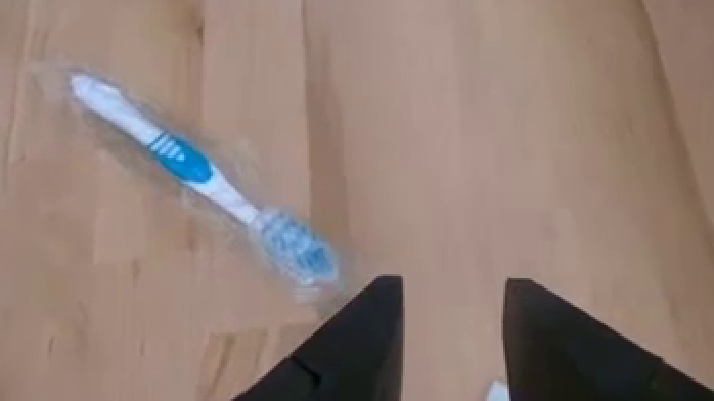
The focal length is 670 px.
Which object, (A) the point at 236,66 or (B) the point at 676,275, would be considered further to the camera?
(A) the point at 236,66

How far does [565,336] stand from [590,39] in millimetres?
198

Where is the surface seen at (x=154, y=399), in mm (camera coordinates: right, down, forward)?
(-72, 71, 243)

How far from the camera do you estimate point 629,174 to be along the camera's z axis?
0.748 ft

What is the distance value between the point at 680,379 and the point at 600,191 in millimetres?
169

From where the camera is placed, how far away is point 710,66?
0.767ft

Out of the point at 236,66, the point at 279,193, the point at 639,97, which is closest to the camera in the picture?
the point at 639,97

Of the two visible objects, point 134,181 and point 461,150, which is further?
point 134,181

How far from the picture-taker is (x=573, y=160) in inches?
9.24

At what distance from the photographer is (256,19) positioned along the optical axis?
0.293 metres

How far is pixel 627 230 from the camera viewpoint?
0.222 metres

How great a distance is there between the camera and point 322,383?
0.227 feet

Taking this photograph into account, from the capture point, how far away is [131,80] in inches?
11.76

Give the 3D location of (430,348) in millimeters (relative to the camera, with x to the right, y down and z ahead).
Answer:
(25, 50, 225)

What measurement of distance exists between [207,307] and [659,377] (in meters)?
0.203

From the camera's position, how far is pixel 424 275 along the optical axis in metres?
0.234

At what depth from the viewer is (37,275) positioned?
10.81 inches

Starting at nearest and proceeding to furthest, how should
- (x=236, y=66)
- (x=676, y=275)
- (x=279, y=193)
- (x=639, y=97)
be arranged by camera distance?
(x=676, y=275) < (x=639, y=97) < (x=279, y=193) < (x=236, y=66)

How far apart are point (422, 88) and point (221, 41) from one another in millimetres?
95

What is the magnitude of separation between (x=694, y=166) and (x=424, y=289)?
4.07 inches

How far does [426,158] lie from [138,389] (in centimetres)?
13.4

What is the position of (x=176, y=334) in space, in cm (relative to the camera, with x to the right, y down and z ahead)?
(-6.6, 4.9, 25.0)

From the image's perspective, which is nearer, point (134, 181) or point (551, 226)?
point (551, 226)
